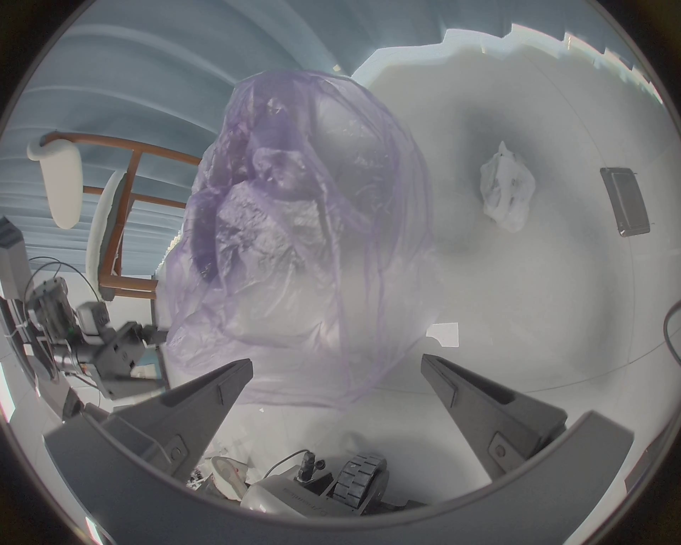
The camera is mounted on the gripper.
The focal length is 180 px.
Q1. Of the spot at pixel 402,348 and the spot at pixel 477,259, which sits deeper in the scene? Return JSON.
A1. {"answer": "spot at pixel 402,348"}

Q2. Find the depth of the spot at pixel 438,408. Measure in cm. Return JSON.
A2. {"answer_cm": 22.1}

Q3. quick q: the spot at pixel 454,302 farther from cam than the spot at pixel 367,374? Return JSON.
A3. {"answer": false}

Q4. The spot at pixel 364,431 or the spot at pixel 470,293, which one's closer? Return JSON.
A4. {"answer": "spot at pixel 470,293"}

